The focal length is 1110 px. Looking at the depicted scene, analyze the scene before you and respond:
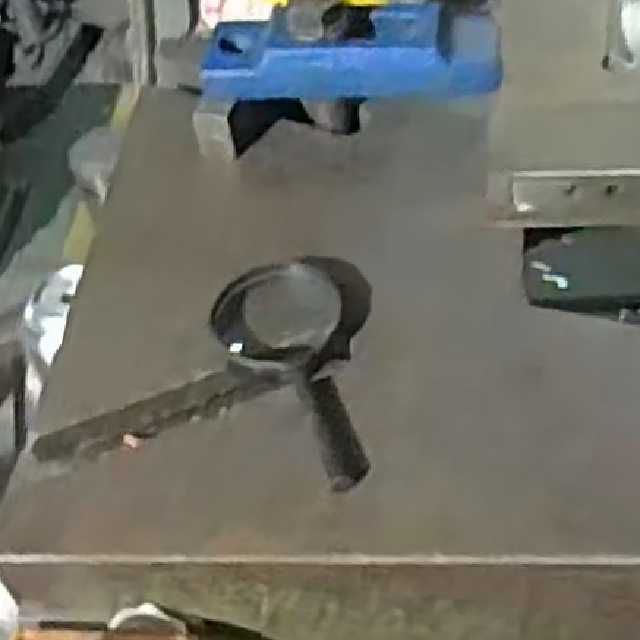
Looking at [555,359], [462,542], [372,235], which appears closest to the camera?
[462,542]

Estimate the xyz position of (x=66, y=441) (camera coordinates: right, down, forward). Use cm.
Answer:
(-11.4, 5.5, 50.9)

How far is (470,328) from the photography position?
51.6 cm

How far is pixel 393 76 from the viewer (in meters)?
0.575

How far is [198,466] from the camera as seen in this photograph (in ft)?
1.585

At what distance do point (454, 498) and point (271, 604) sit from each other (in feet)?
0.296

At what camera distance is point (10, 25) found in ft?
6.387

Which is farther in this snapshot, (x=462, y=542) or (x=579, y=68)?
(x=579, y=68)

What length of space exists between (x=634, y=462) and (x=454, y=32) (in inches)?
9.93

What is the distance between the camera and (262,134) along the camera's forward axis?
2.069 feet

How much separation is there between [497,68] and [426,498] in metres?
0.239

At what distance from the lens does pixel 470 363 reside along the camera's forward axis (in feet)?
1.646

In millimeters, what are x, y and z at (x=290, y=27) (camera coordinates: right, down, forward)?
(-15, -153, 573)

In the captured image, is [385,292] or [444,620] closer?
[444,620]

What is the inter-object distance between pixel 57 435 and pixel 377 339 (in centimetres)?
15.1

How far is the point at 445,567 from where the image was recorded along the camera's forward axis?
1.466 feet

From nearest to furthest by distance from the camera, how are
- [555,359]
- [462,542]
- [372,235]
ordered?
[462,542]
[555,359]
[372,235]

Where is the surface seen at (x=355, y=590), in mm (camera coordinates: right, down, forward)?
(14, 110, 459)

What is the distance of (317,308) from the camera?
516 millimetres

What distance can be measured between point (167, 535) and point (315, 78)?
0.829ft

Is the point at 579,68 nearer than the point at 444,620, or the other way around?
the point at 444,620

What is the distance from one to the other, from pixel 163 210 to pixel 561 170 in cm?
20.4

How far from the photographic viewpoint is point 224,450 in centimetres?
48.5
